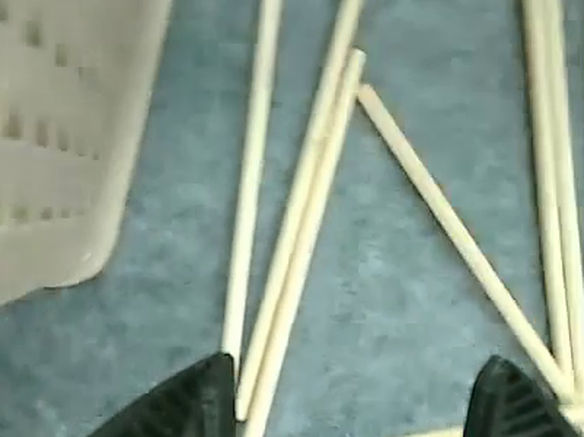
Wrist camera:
[request] Taking 30 cm as the threshold, is the surface at (533,155) beyond it from the camera? Yes or no?
[reply] no
[request] depth of the surface at (465,40)
Report lengths in centimeters.
[reply] 21.0
[request] So how far is the surface at (552,41) from the surface at (577,60), in centimeters?
[reply] 1.0
[request] Is the gap between the camera and the surface at (34,412) smaller than 10 cm? Yes or no?
[reply] no
[request] Tell me how far into the scene the surface at (577,60) sits, measured from the camera. Report lengths in centimeters.
[reply] 21.2
[request] what is distance of the surface at (552,41) to the camera
Report lengths in centimeters.
[reply] 21.0
